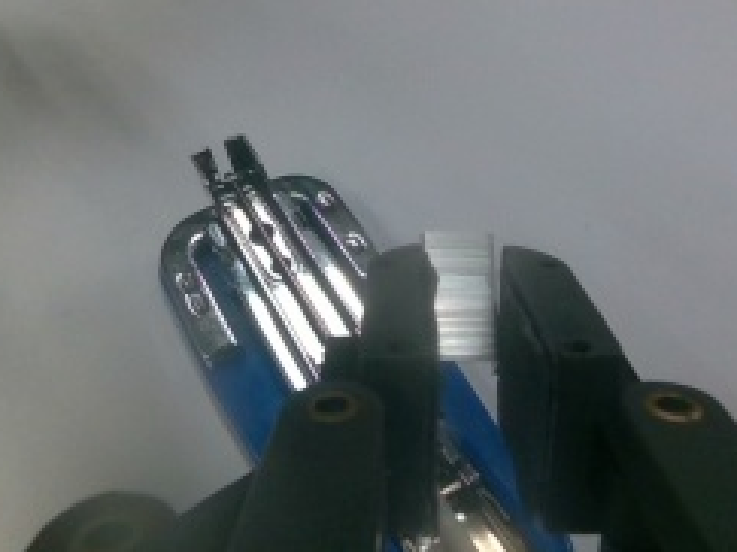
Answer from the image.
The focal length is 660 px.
Prompt: Say which is nearer to the lens: the surface at <671, 147> or the opened blue stapler at <253, 277>. Format: JSON
Response: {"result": "opened blue stapler at <253, 277>"}

Prompt: Quick check: how far is the surface at <562, 213> from the white table at <702, 201> (millimeters)? Format: JSON
Response: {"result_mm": 44}

Prompt: Next, the distance between the opened blue stapler at <253, 277> and the surface at <671, 147>. (in millimeters) Format: JSON
Response: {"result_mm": 144}

Prompt: Is the surface at <526, 238> in front of the surface at <626, 529>, as seen from the camera? Format: JSON
Response: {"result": false}

Prompt: Estimate how far from the lens the white table at <702, 201> is. (in millimeters) Format: JSON
Response: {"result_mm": 200}

Prompt: depth from camera for the surface at <529, 4>
(in millimeters) Format: JSON
Response: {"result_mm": 266}

Prompt: depth from camera for the surface at <644, 207>
(in millimeters) Format: JSON
Response: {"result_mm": 201}

